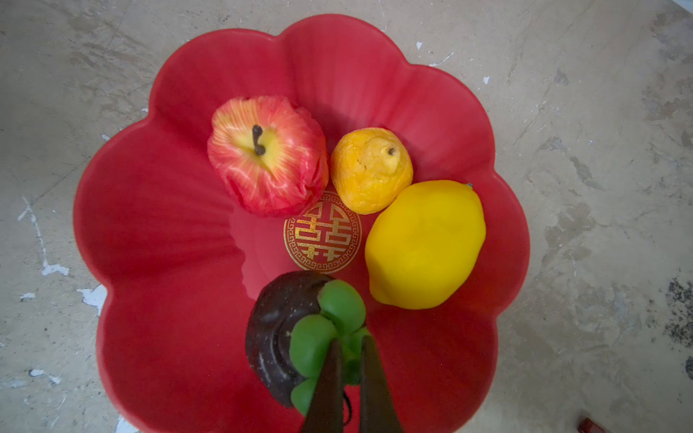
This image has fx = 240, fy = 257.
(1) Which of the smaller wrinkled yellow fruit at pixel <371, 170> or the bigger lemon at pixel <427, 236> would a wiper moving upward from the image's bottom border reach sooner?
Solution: The bigger lemon
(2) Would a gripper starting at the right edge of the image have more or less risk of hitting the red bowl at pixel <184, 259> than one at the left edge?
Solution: Less
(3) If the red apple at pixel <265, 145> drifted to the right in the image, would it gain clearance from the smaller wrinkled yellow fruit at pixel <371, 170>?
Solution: No
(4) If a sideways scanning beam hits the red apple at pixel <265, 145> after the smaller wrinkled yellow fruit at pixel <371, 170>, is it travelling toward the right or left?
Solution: Left
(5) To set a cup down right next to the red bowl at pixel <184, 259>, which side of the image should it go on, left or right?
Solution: Left
